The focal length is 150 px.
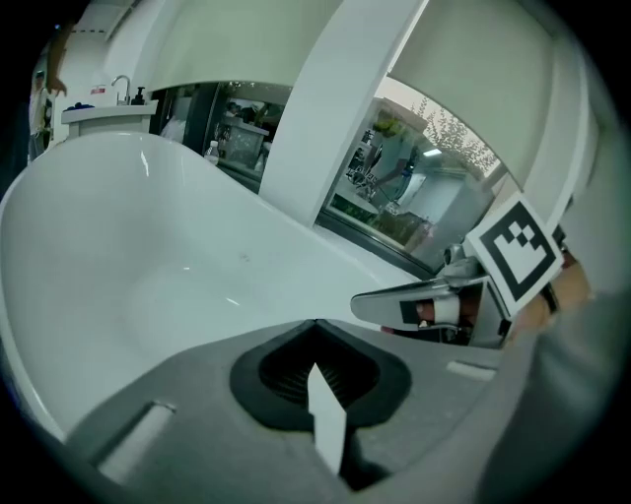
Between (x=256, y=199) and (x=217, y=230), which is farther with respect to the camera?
(x=217, y=230)

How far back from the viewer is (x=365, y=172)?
715 millimetres

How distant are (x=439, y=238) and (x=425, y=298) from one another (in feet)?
2.982

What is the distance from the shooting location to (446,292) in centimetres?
9.5

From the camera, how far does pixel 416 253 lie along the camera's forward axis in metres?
0.805

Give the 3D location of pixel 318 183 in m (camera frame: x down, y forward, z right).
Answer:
(-0.205, 0.433, 0.010)

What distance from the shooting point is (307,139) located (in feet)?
1.227

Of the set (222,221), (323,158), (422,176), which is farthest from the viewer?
(422,176)

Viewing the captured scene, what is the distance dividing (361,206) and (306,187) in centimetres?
46.7

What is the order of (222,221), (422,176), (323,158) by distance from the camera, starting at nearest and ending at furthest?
1. (323,158)
2. (222,221)
3. (422,176)

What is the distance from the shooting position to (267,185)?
0.474 metres

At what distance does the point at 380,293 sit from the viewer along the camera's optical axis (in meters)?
0.143

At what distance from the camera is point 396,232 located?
817mm

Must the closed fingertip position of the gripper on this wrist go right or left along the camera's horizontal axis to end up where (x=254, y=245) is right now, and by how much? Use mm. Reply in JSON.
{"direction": "left", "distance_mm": 216}

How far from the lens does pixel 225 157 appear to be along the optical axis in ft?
2.784

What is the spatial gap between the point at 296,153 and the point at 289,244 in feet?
0.926

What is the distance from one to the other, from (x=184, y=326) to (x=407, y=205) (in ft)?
3.886

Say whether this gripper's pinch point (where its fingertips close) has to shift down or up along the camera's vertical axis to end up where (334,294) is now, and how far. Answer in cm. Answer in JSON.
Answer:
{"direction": "down", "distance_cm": 9.1}

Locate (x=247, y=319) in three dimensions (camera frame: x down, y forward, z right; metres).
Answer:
(0.283, 0.545, -0.276)

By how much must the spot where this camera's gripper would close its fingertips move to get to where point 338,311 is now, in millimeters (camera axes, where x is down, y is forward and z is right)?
(154, 367, 69)

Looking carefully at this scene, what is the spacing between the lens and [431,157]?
573 millimetres

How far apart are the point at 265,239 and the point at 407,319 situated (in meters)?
0.439

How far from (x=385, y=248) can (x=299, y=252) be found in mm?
553

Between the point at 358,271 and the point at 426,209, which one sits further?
the point at 426,209

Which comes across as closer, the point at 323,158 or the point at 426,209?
the point at 323,158

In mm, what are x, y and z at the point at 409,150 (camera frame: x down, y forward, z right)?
(-504, 591, 471)

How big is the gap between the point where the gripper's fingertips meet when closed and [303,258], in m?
0.352
